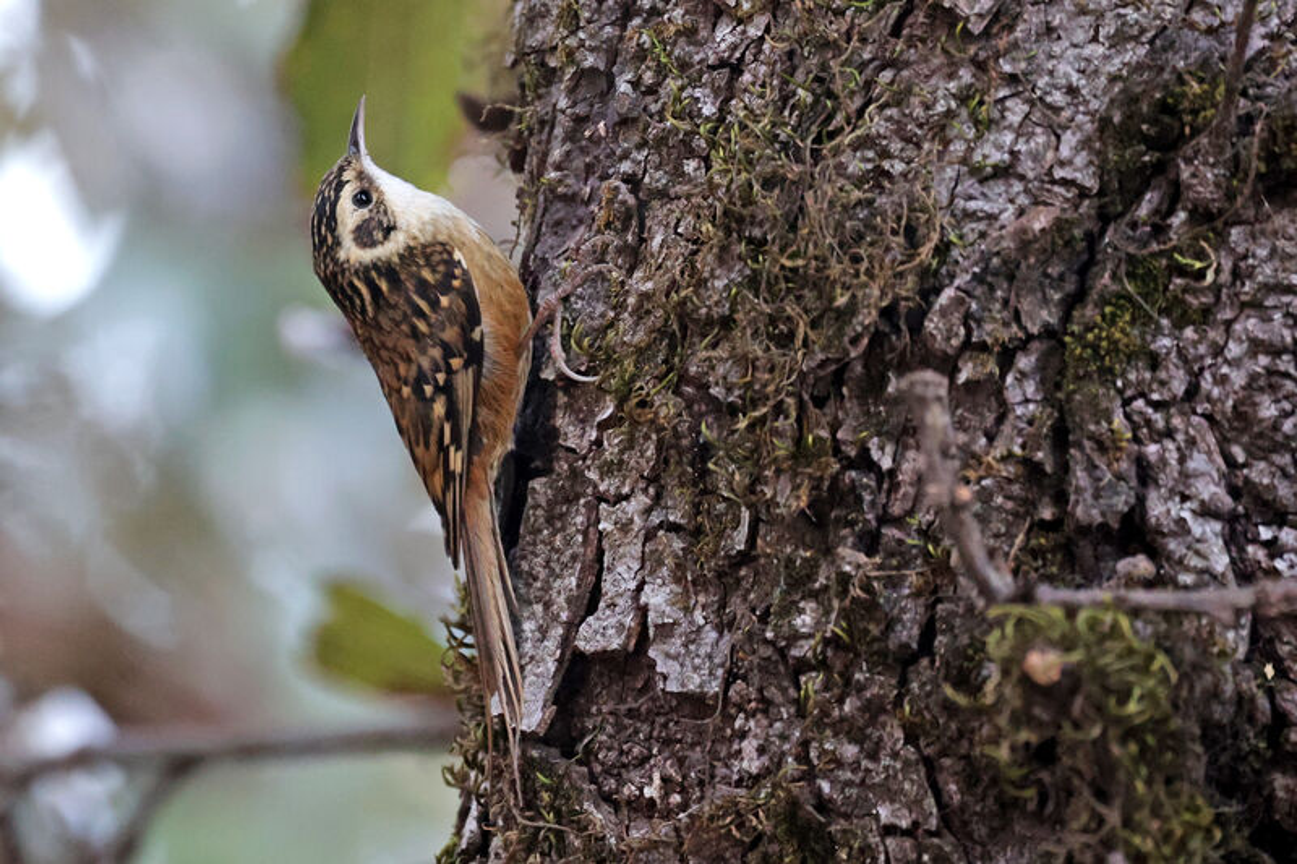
[request] How much distance separates the camera from the bird?
[reply] 12.7 inches.
[request] 4 inches: is pixel (840, 59) farther than that from the camera? (Y/N)
[reply] Y.
[request] Estimate how far from the lens pixel (897, 341) is.
[reply] 9.2 inches.
[request] Please report the distance between the lens and pixel (762, 240).
[reply] 9.6 inches.
[request] What distance separates pixel (738, 710) from the camera?
[reply] 9.4 inches.
[request] Can you measure the bird at pixel (438, 368) to pixel (738, 710)?
[reply] 4.3 inches.
